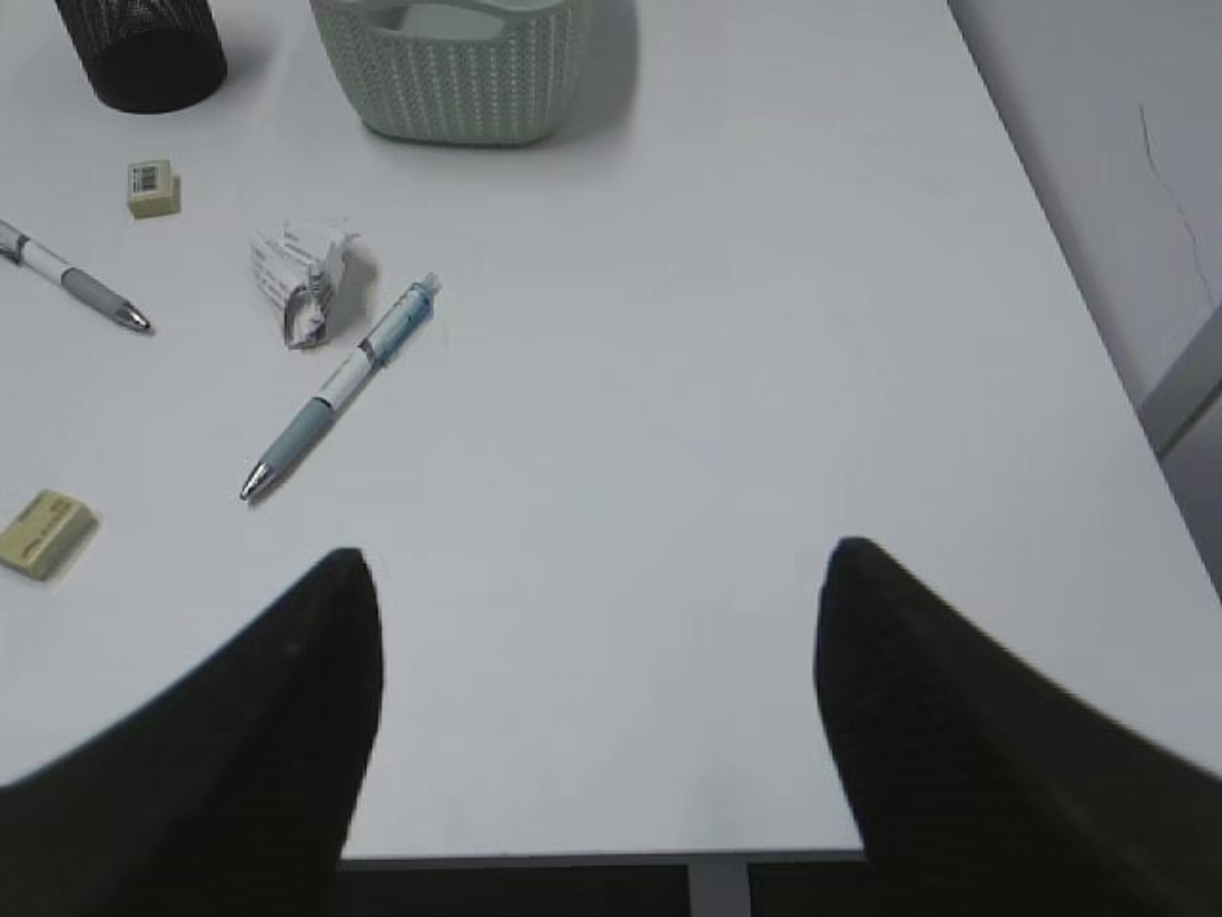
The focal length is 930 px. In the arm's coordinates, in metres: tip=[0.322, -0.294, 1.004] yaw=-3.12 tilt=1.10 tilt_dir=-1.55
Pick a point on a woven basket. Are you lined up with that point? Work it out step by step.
Woven basket: pixel (459, 67)
Going straight down, the gripper lands: below the image
Error right in the image ≈ -0.066 m
Error up in the image ≈ 0.395 m
Image right, in the arm's axes = (cos(yaw), sin(yaw)) = (cos(-3.12), sin(-3.12)) = (-1.000, -0.022)
Image up, in the arm's axes = (-sin(yaw), cos(yaw)) = (0.022, -1.000)
Move = error right × image right + error up × image up = -0.066 × (-1.000, -0.022) + 0.395 × (0.022, -1.000) = (0.075, -0.394) m
New position = tip + move = (0.322, -0.294) + (0.075, -0.394) = (0.397, -0.688) m
Distance to move = √(0.075² + (-0.394)²) = 0.401 m
Lined up (within 0.02 m)? 0.401 ≥ 0.02, so no
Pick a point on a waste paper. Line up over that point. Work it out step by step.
Waste paper: pixel (304, 279)
Going straight down, the gripper lands: below the image
Error right in the image ≈ -0.130 m
Error up in the image ≈ 0.268 m
Image right, in the arm's axes = (cos(yaw), sin(yaw)) = (cos(-3.12), sin(-3.12)) = (-1.000, -0.022)
Image up, in the arm's axes = (-sin(yaw), cos(yaw)) = (0.022, -1.000)
Move = error right × image right + error up × image up = -0.130 × (-1.000, -0.022) + 0.268 × (0.022, -1.000) = (0.136, -0.265) m
New position = tip + move = (0.322, -0.294) + (0.136, -0.265) = (0.458, -0.559) m
Distance to move = √(0.136² + (-0.265)²) = 0.298 m
Lined up before moving (within 0.02 m)? 0.298 ≥ 0.02, so no
